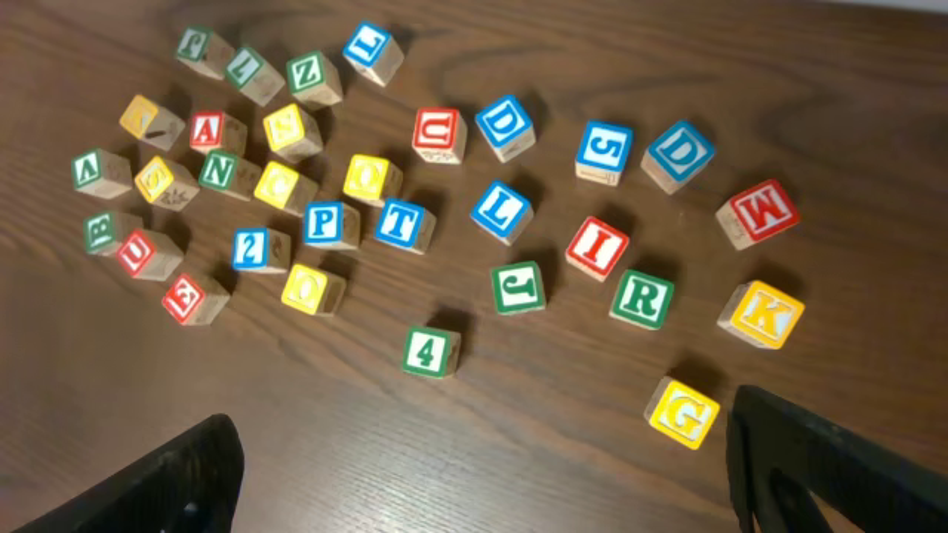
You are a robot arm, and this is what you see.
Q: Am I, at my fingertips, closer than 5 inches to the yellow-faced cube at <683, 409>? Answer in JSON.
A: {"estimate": false}
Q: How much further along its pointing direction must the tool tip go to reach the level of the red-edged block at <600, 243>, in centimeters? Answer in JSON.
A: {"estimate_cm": 20.8}
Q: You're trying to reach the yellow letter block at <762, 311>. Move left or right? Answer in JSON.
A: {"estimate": "right"}
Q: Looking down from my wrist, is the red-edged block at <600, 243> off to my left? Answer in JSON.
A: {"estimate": false}
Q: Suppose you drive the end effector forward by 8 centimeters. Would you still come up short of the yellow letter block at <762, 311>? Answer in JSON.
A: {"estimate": true}
